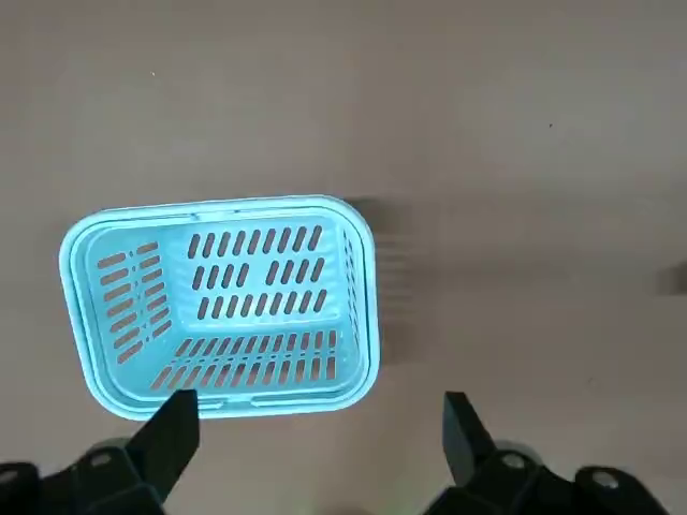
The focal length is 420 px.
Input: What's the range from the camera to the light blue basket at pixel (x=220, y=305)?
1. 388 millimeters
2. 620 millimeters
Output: 2
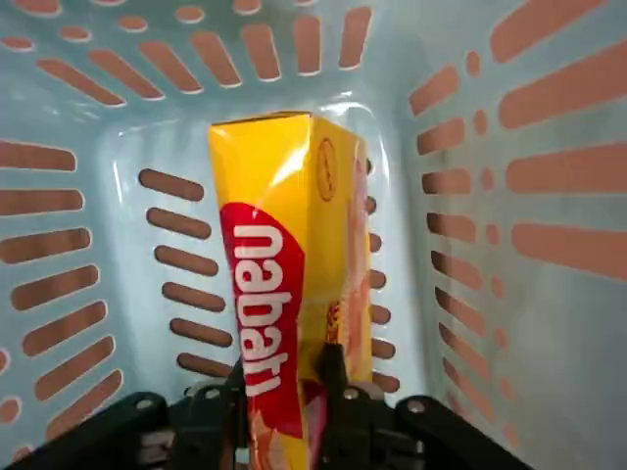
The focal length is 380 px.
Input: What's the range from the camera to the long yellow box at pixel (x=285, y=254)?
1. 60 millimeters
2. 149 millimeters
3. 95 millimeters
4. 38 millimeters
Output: 3
